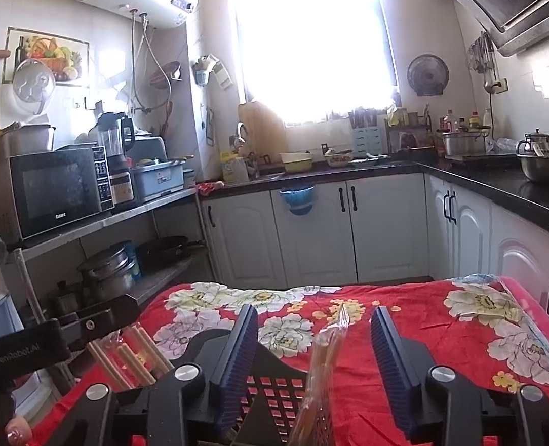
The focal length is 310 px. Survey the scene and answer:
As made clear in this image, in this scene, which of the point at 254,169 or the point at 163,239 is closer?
the point at 163,239

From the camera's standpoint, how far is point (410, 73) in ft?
5.84

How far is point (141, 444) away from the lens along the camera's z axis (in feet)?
0.94

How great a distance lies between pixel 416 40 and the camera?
1731mm

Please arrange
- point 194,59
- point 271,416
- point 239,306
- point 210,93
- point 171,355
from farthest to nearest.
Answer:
point 210,93
point 194,59
point 239,306
point 171,355
point 271,416

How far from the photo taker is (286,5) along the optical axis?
2012 millimetres

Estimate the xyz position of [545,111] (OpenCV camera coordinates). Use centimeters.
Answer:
(117.1, -52.6, 91.9)

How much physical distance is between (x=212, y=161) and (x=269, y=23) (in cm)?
117.6

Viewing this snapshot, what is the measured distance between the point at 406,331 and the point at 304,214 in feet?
4.11

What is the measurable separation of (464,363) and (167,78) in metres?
2.08

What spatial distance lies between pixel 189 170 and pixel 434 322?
1661mm

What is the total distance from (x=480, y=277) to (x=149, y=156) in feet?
5.54

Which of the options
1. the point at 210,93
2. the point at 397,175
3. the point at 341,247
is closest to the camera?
the point at 397,175

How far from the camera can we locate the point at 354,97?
201.9cm

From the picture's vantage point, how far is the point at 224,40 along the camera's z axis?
209.0 centimetres

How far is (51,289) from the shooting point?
3.569ft

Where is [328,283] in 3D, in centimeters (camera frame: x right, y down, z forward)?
(30.8, 34.4, 173.7)

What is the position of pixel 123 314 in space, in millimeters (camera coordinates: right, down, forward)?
(-94, 54, 169)

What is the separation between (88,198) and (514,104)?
6.641 ft

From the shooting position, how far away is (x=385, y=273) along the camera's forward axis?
1637 millimetres

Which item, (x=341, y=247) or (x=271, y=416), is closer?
(x=271, y=416)

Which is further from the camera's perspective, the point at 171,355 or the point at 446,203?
the point at 446,203

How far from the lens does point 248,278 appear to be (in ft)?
6.06
